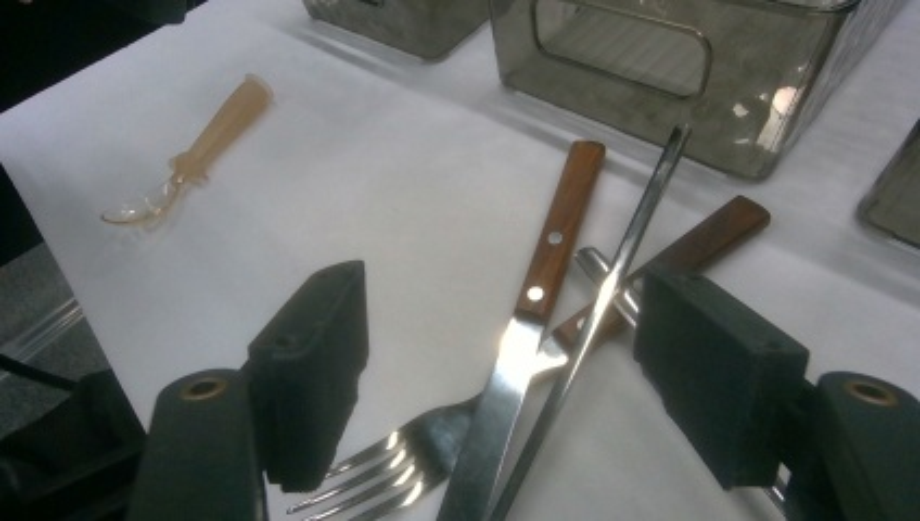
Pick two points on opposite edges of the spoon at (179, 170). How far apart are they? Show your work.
Actual span ≈ 12.3 cm
Edges: (122, 225), (268, 85)
Span in pixels = √((268 − 122)² + (225 − 85)²) = 202 px
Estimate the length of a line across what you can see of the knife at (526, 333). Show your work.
Actual span ≈ 1.3 cm
Edges: (508, 327), (540, 338)
Span in pixels = √((540 − 508)² + (338 − 327)²) = 34 px
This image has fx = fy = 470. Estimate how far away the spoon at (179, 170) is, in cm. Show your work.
Distance from the camera = focal length × actual span / span in pixels = 470 × 12.3 / 202 = 28.6 cm
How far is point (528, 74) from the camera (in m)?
0.250
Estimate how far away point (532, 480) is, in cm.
15.4
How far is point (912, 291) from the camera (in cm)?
16.3
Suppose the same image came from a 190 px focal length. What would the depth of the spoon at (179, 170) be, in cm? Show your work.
Distance from the camera = focal length × actual span / span in pixels = 190 × 12.3 / 202 = 11.6 cm
